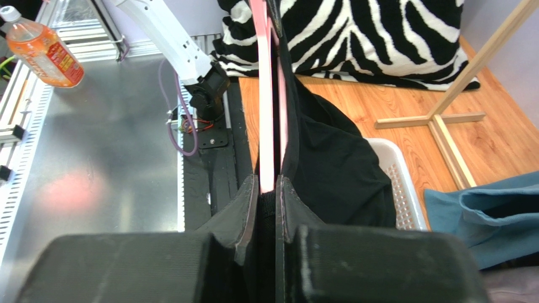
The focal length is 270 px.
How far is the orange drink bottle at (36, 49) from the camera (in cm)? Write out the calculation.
Actual size ≈ 10.2 cm
Endpoints: (24, 62), (54, 31)
Apparent size = √((54 - 24)² + (62 - 31)²) = 43 px
Distance = focal length · actual size / apparent size = 270 · 10.2 / 43 = 64.0 cm
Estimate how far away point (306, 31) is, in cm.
64.1
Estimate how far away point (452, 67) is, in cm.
70.5
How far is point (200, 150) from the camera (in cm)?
63.4
